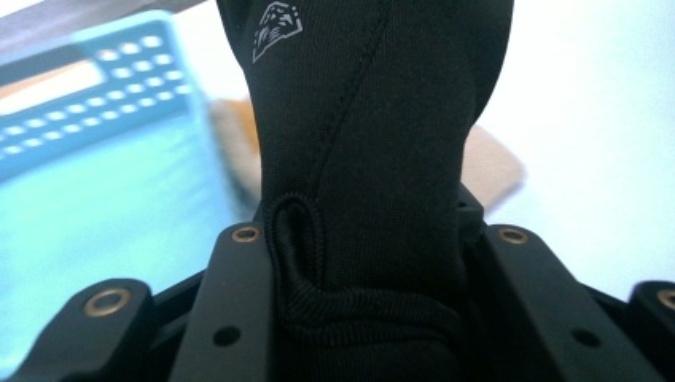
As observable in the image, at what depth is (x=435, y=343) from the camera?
0.067 meters

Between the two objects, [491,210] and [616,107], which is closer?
[491,210]

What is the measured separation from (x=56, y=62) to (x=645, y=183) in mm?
415

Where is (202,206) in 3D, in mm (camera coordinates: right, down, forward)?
(-99, 11, 255)

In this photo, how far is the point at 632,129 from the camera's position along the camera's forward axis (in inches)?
10.56

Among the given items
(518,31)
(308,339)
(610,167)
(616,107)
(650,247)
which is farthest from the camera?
(518,31)

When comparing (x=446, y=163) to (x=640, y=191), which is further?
(x=640, y=191)

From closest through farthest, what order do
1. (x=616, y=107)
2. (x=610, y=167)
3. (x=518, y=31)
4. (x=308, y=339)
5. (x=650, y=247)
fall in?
(x=308, y=339) → (x=650, y=247) → (x=610, y=167) → (x=616, y=107) → (x=518, y=31)

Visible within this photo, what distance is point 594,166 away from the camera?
0.844 feet

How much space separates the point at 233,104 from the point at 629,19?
0.367 m

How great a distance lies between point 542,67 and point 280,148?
12.03 inches

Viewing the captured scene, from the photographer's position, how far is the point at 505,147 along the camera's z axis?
267mm

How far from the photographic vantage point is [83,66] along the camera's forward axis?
30.8cm

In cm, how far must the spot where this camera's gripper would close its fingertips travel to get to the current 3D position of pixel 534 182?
19.7

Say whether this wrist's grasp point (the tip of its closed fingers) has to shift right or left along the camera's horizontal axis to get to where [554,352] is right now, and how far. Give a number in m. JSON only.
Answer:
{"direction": "right", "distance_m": 0.022}

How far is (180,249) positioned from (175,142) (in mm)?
91

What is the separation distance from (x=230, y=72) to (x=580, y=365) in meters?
0.323

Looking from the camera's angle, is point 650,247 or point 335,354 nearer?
point 335,354

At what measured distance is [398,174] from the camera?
73 mm

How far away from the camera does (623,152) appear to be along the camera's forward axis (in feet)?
0.856

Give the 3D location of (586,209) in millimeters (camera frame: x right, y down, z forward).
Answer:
(177, 13, 244)

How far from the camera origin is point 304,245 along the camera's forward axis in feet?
0.238

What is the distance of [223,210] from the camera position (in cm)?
25.3

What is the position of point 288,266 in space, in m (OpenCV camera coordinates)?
(-0.010, 0.015, 0.070)

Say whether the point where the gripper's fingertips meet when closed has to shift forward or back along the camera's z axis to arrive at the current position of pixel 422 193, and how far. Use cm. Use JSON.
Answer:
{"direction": "back", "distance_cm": 3.8}

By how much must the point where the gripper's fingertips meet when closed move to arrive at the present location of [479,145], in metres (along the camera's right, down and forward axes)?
(0.101, -0.038, 0.157)

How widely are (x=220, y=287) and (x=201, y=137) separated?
0.242 metres
